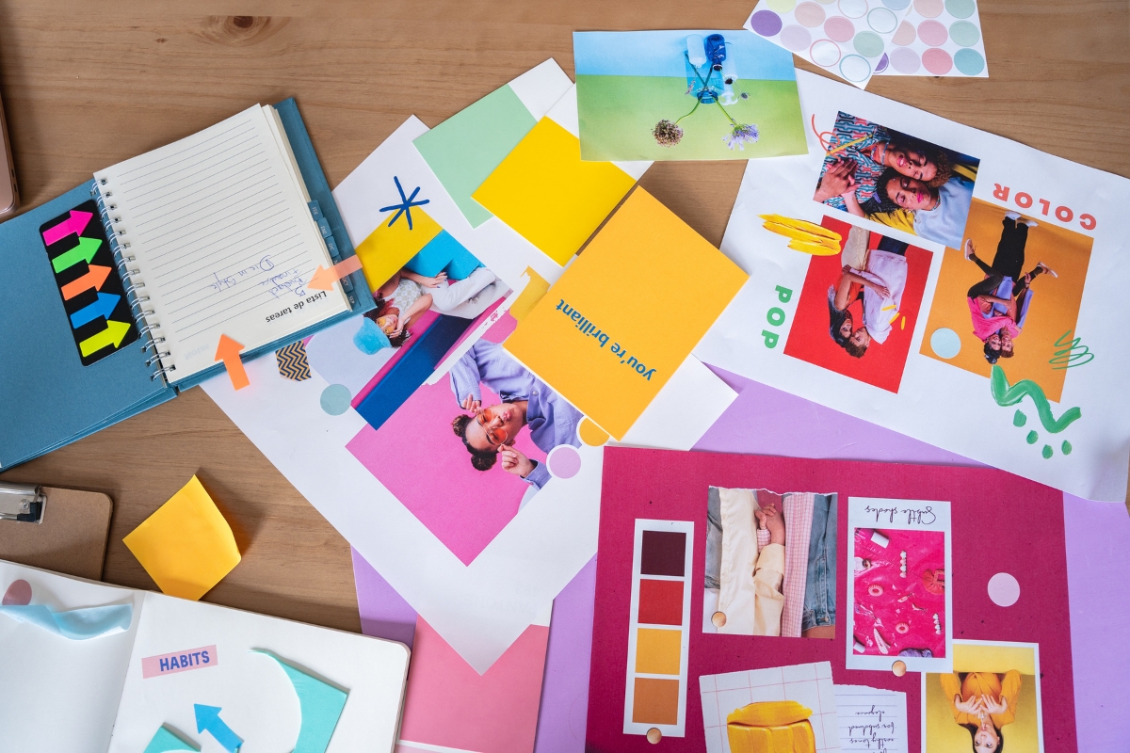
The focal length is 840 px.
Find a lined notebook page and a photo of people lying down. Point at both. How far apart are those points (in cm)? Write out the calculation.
Lined notebook page: at (219, 241), depth ≈ 54.1 cm
Photo of people lying down: at (897, 180), depth ≈ 55.1 cm
Gap across the image ≈ 44.0 cm
Depth gap = 55.1 - 54.1 = 1.0 cm
Straight-line distance = √(gap across the image² + depth gap²) = √(44.0² + 1.0²) = 44.0 cm
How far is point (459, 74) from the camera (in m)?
0.573
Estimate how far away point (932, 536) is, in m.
0.516
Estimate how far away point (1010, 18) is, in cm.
57.2
